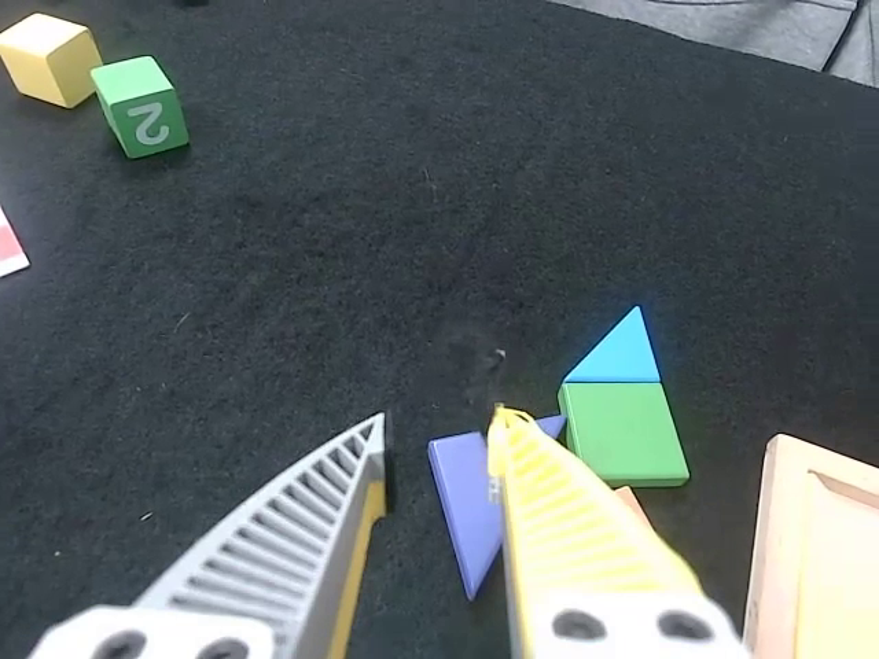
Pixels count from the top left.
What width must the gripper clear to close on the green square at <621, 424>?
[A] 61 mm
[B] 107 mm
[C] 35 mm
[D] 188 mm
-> C
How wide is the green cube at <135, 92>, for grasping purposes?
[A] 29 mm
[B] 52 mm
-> A
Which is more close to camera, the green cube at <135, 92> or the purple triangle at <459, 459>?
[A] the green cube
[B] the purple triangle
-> B
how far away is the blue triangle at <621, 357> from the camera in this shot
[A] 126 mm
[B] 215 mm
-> B
